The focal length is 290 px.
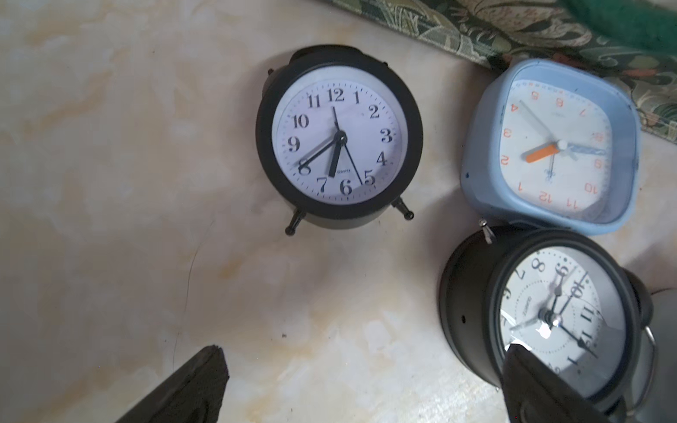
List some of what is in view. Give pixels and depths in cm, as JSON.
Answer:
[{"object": "small black clock", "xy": [339, 138], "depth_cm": 15.1}, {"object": "black bell clock", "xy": [555, 315], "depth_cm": 14.1}, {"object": "blue clock", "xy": [551, 146], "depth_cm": 16.1}, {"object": "bench", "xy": [97, 176], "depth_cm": 17.4}]

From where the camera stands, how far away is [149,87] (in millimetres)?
182

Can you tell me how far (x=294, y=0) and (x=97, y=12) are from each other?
0.122 metres

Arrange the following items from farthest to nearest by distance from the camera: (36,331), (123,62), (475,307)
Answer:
(123,62) > (36,331) > (475,307)

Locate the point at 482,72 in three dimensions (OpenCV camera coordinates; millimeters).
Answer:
(103, -93, 195)

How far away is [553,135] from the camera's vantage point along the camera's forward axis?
0.163m

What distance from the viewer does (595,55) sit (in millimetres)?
152

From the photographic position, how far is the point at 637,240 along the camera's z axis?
0.188 meters

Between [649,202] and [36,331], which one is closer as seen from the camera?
[36,331]

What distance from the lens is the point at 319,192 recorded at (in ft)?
0.475

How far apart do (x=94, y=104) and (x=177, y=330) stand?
0.133 metres

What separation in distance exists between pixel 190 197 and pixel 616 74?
26.9 cm

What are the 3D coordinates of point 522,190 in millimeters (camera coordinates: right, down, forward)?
(104, -11, 156)

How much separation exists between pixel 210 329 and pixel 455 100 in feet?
0.664

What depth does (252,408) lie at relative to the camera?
0.537 feet

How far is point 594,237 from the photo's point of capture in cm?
18.6

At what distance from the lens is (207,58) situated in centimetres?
18.7

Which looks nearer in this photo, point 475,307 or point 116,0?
point 475,307
